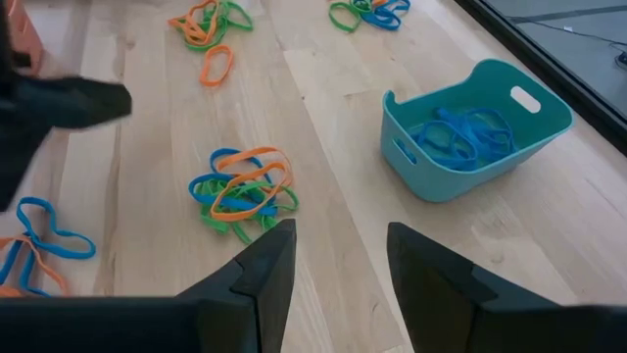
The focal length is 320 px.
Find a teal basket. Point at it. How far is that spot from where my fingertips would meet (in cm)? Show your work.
Where the fingertips would meet: at (345, 232), depth: about 10.9 cm
Teal basket: at (438, 182), depth: about 24.6 cm
Ahead = object depth - fingertip depth = 24.6 - 10.9 = 13.7 cm
Right of the fingertips: about 8.5 cm
Down from the fingertips: about -1.5 cm
Total distance = sqrt(ahead^2 + right^2 + down^2) = sqrt(13.7^2 + 8.5^2 + (-1.5)^2) = 16.2 cm
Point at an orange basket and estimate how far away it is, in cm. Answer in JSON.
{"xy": [24, 38], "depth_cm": 33.5}
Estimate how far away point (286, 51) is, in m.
0.402
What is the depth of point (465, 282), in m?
0.066
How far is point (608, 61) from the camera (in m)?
1.910
